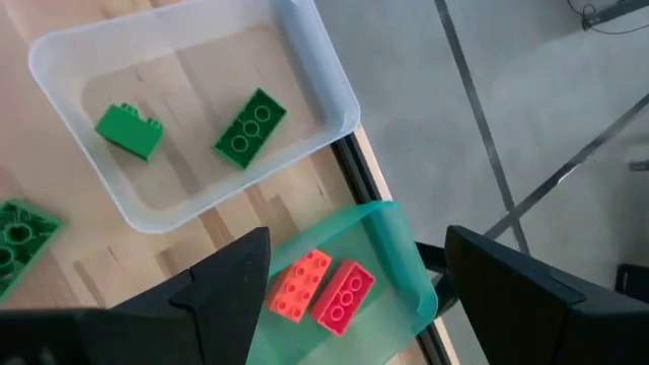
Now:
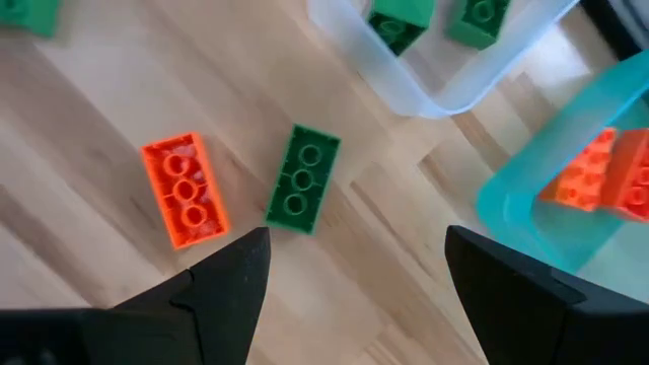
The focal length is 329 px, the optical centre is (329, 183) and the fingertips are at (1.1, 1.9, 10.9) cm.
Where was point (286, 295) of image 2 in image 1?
out of view
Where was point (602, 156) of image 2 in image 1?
[315, 278]
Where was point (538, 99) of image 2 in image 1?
[286, 220]
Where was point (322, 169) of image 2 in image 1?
[28, 248]
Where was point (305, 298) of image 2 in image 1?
out of view
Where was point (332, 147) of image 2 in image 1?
[47, 230]
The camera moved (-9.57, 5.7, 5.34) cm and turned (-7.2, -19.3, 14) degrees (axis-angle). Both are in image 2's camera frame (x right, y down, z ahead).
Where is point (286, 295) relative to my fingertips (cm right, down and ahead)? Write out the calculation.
Same point in image 1: out of view, so can't triangulate
Depth ≈ 22.8 cm
Right of the camera = (x - centre x) · depth / focal length = (286 - 329) · 22.8 / 329 = -3.0 cm
Down from the camera = (y - centre y) · depth / focal length = (295 - 183) · 22.8 / 329 = 7.8 cm
From the fingertips = (right, down, depth) - fingertips = (-3.0, 7.8, 22.8) - (1.1, 1.9, 10.9) = (-4.1, 5.9, 11.9) cm
If I closed now, would that point be between the fingertips? no
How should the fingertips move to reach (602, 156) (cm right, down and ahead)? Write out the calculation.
Same point in image 1: (315, 278)
Lens distortion: small
Without the rotation = (315, 278) rotated by (7.2, 19.3, -14) degrees = (446, 225)
Disparity in x = 446 - 602 = -156 px
Pixels from centre = 446 - 329 = 117 px
Depth = (focal length · move right - pixels from centre · move ahead) / disparity = (329 · (-9.57) - 117 · 5.34) / (-156) = (-3148.53 - 624.78) / (-156) = -3773.31 / (-156) = 24.2 cm
Right of the camera ≈ 20.3 cm
Down from the camera ≈ -2.0 cm
From the fingertips = (right, down, depth) - fingertips = (20.3, -2.0, 24.2) - (1.1, 1.9, 10.9) = (19.2, -3.9, 13.3) cm
If I closed now, would that point be between the fingertips? no
